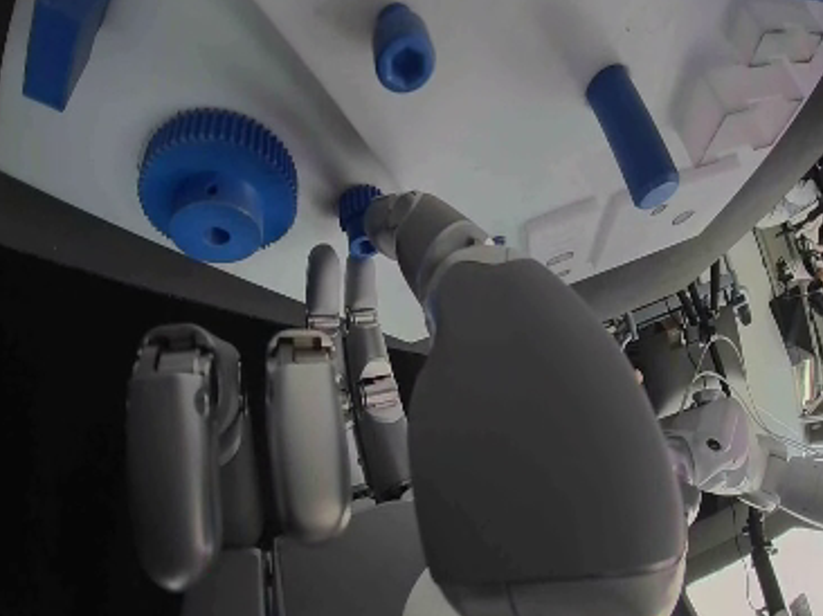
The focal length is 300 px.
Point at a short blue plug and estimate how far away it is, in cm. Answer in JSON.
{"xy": [403, 46], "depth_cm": 5.1}
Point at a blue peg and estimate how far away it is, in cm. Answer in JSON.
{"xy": [632, 131], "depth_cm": 7.2}
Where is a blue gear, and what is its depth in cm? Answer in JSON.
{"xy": [219, 180], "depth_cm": 8.1}
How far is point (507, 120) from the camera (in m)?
0.09
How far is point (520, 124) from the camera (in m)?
0.10
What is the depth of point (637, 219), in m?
0.19
